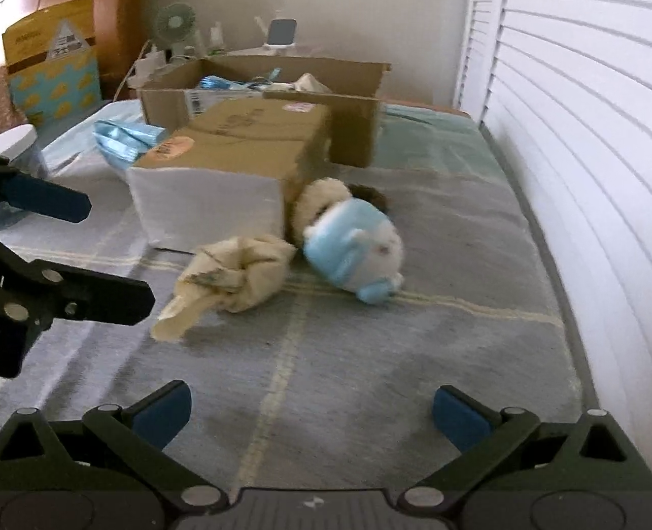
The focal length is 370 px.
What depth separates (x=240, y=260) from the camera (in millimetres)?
179

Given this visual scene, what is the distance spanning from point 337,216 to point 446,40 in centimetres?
89.6

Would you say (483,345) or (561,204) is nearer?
(483,345)

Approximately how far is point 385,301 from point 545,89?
0.26 meters

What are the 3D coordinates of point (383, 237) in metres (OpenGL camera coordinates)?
(0.027, 0.013, -0.178)

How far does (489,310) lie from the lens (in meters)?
0.19

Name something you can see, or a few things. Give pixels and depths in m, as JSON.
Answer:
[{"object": "grey striped bedspread", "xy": [378, 357], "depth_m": 0.168}, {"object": "open cardboard box", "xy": [357, 129], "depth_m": 0.287}, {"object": "closed brown box", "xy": [226, 179], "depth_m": 0.184}, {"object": "white-lidded container", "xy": [20, 146], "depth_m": 0.243}, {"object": "small fan", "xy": [175, 22], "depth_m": 0.691}, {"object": "crumpled cream cloth", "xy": [231, 276], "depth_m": 0.175}]

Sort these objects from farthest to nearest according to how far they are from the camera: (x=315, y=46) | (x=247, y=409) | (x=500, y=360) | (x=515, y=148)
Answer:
(x=315, y=46) > (x=515, y=148) > (x=500, y=360) > (x=247, y=409)

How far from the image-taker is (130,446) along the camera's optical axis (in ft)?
0.20

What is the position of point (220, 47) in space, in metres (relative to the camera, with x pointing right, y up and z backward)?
(-0.240, 0.520, -0.761)

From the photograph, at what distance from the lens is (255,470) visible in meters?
0.13

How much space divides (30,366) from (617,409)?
12.13 inches

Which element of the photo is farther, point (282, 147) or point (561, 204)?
point (561, 204)

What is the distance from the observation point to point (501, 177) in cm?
31.2

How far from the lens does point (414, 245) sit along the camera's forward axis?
22.5 centimetres

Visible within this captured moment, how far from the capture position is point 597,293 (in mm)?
180

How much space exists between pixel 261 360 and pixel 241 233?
0.237ft

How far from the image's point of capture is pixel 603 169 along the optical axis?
7.19 inches
